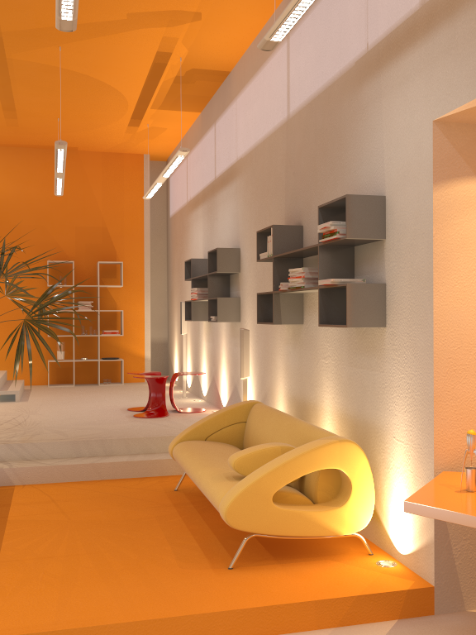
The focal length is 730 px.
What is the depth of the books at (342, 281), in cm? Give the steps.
Opposite edges: (318, 282), (365, 280)
Actual size: about 29.7 cm
Size in pixels = sqrt((365 - 318)^2 + (282 - 280)^2) = 47 px
Depth = focal length * actual size / size in pixels = 730 * 29.7 / 47 = 461.3 cm
